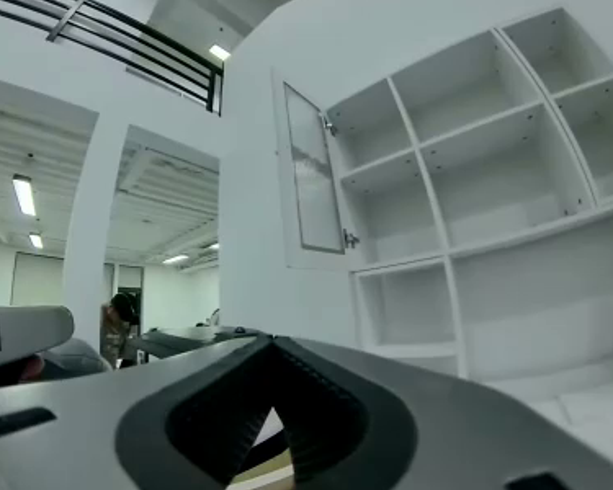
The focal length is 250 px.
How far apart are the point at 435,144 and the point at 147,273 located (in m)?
6.88

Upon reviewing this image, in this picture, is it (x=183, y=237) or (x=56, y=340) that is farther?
(x=183, y=237)

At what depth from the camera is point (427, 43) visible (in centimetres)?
89.8

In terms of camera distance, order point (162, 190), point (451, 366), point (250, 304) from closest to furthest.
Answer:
point (451, 366), point (250, 304), point (162, 190)

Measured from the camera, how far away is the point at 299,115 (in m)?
0.72

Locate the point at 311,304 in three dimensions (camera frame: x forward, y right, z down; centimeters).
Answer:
(115.6, 2.5, 28.0)

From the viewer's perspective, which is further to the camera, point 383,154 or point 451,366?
point 383,154

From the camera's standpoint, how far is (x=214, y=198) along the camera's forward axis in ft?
9.98

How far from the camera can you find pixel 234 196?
164.8cm

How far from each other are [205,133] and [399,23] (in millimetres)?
1572

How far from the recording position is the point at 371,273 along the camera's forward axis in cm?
73.7

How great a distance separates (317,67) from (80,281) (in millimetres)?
1819

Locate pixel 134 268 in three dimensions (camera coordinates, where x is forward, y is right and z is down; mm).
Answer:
(5686, -4547, 722)

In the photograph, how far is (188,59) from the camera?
2.15 m

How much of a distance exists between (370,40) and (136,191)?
2730 millimetres

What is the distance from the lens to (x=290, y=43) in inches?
59.04

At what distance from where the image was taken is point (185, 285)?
20.918 ft

